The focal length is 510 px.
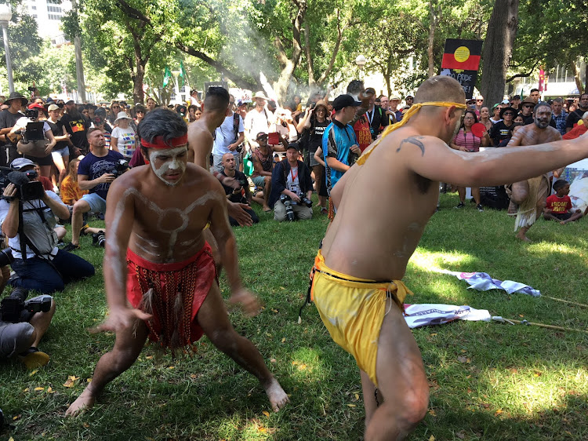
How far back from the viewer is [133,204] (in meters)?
2.88

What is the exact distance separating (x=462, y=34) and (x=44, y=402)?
3108cm

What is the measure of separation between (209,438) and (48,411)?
117 cm

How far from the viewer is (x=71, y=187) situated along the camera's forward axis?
902 centimetres

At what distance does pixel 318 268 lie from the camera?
2.55 metres

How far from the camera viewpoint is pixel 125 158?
8.23m

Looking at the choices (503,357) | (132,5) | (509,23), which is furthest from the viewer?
(132,5)

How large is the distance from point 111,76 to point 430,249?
74.7 feet

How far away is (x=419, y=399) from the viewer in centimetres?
211

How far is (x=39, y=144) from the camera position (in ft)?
29.6

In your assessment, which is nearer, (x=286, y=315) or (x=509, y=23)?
(x=286, y=315)

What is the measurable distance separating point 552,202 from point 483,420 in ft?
21.8

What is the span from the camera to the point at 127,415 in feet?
10.8

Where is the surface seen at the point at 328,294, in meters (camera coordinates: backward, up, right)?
(-2.43, -0.36, 0.17)

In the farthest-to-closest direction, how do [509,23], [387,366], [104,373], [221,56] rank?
[221,56], [509,23], [104,373], [387,366]

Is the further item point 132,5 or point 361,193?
point 132,5

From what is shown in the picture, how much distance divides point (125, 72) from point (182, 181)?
25212 mm

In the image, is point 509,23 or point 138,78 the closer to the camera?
point 509,23

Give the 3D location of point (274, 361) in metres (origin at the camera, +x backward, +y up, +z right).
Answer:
(-3.93, -1.10, -0.16)

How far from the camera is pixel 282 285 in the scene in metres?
5.55

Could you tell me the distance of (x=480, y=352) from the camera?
3.94 meters

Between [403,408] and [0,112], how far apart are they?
1011 centimetres

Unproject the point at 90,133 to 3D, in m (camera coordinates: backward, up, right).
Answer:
(-7.37, 1.27, -2.97)
